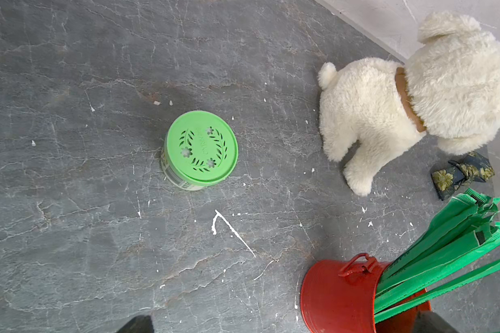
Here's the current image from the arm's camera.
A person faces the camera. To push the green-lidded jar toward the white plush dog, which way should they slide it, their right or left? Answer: left
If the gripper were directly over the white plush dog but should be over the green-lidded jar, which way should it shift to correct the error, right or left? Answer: left
